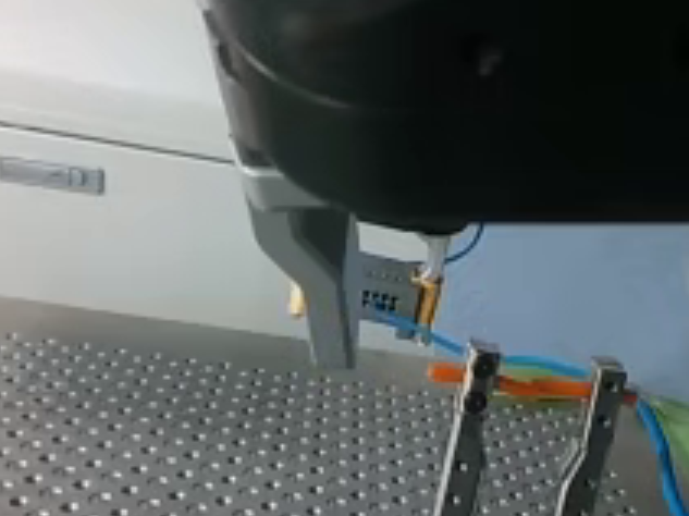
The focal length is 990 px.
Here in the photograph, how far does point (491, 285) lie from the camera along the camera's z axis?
2.664 ft

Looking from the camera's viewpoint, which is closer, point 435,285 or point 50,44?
point 435,285

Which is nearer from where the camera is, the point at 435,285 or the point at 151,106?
the point at 435,285

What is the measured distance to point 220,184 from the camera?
43.50 inches

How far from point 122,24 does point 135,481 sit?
0.90 metres

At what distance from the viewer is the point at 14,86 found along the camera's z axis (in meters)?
1.18

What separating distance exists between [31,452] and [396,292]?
0.18 meters

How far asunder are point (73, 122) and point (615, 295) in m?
0.60

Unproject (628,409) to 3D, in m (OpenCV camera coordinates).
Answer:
(0.186, 0.100, 0.634)

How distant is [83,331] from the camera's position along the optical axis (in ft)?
2.04

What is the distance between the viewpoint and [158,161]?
3.604 feet

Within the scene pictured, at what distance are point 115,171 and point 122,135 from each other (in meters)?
0.04

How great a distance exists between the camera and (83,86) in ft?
4.07

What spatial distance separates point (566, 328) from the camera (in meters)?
0.78

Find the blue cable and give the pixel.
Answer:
(684, 511)

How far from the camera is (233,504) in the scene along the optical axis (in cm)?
44.4

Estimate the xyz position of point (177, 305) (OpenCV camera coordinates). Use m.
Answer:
(-0.186, 0.054, 1.148)

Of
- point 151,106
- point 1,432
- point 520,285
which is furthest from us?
point 151,106
